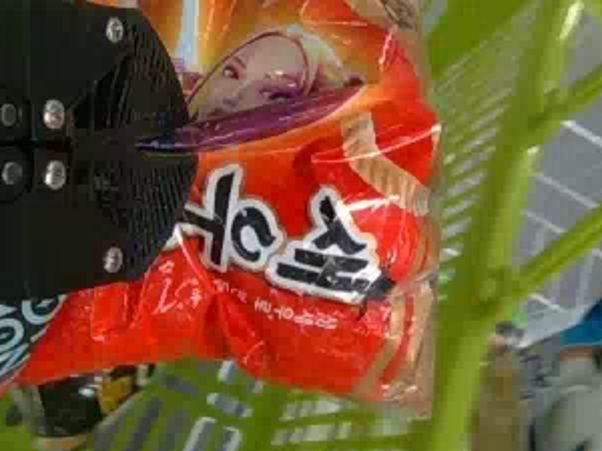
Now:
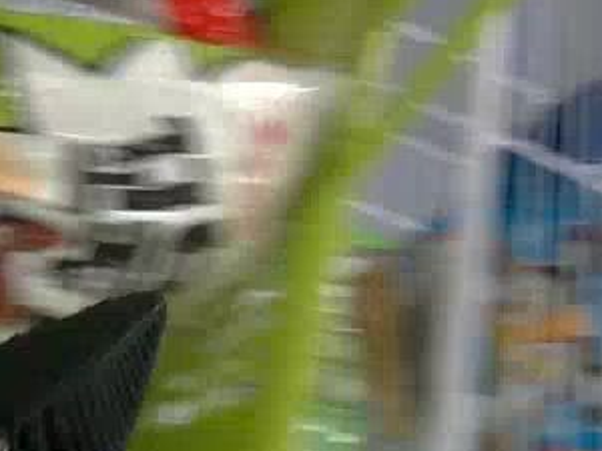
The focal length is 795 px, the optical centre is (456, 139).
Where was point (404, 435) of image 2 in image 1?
out of view
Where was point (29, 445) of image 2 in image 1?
on the gripper
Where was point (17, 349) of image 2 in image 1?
on the gripper
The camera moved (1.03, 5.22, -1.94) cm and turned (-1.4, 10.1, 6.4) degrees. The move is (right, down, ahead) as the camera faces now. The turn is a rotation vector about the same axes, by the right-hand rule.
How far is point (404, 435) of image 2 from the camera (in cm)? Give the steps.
In image 1: out of view, so can't triangulate
Estimated depth ≈ 48.5 cm
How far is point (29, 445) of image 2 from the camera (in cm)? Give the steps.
In image 1: it moves with the camera, so can't triangulate
Estimated depth ≈ 11.8 cm
